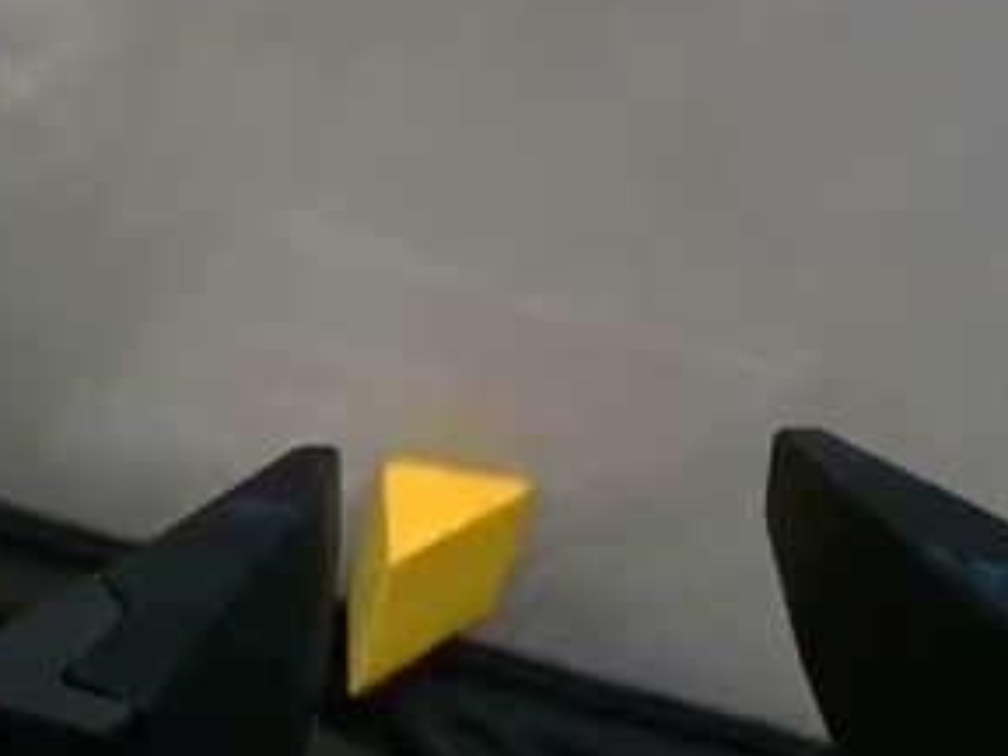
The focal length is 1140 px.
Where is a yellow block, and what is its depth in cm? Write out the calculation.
Location: (439, 547)
Opposite edges: (404, 662), (459, 470)
Size in pixels = sqrt((459 - 404)^2 + (662 - 470)^2) = 200 px
True size: about 3.7 cm
Distance from the camera = focal length * true size / size in pixels = 1140 * 3.7 / 200 = 21.1 cm
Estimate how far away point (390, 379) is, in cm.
20.0
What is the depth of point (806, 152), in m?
0.183
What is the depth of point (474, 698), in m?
0.214
